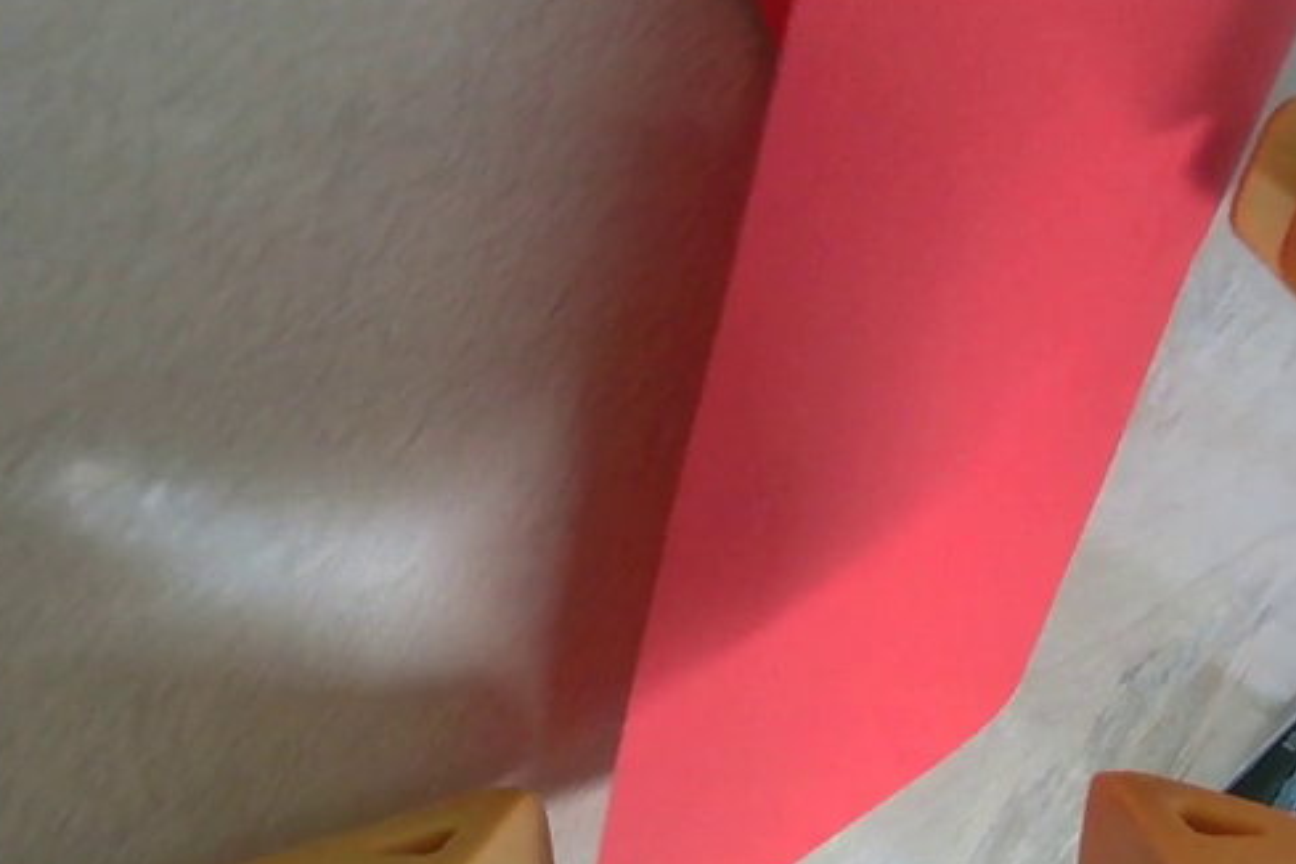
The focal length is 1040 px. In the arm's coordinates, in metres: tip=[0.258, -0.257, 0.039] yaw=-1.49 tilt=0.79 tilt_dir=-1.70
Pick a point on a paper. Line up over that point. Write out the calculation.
Paper: at (995, 292)
Going straight down, the gripper lands at: (651, 682)
Offset right in the picture ~ 0.049 m
Offset up in the picture ~ 0.029 m
Picture right, in the arm's axes = (cos(yaw), sin(yaw)) = (cos(-1.49), sin(-1.49)) = (0.081, -0.997)
Picture up, in the arm's axes = (-sin(yaw), cos(yaw)) = (0.997, 0.081)
Move = offset right * picture right + offset up * picture up = 0.049 * (0.081, -0.997) + 0.029 * (0.997, 0.081) = (0.033, -0.047) m
New position = tip + move = (0.258, -0.257) + (0.033, -0.047) = (0.291, -0.304) m
Length of the move = sqrt(0.033**2 + (-0.047)**2) = 0.057 m
Already lined up (within 0.02 m)? 0.057 >= 0.02, so no
